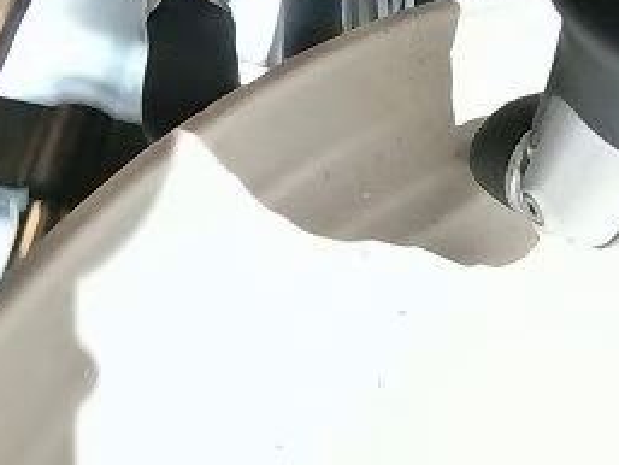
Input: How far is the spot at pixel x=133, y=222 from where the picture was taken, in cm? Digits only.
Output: 9.5
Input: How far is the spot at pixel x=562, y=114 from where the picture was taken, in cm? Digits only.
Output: 7.8
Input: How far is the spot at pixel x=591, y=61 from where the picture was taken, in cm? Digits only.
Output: 7.0
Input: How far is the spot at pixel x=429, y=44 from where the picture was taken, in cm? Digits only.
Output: 10.2
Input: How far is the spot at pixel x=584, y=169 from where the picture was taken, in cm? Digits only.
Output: 8.0
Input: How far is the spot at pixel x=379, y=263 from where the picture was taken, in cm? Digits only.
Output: 10.9
